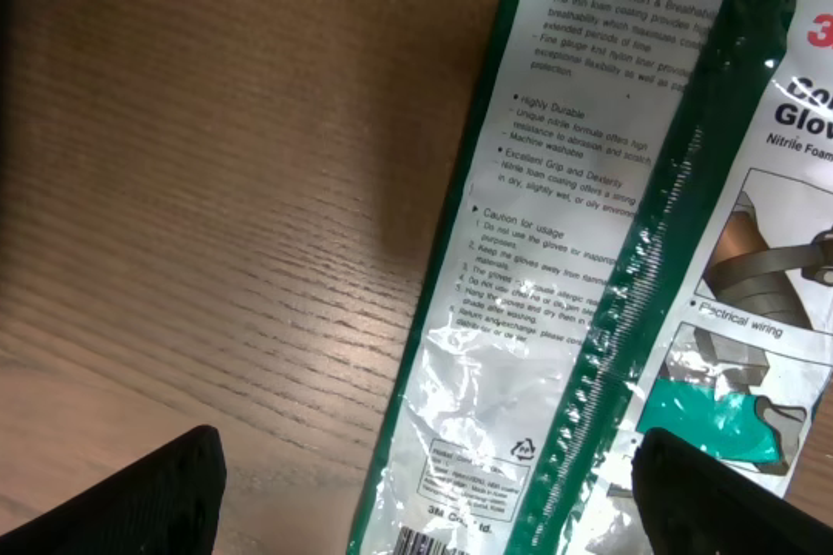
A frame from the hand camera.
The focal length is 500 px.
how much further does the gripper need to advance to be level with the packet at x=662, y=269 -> 2.7 inches
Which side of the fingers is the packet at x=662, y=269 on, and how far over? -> 2.9 inches to the right
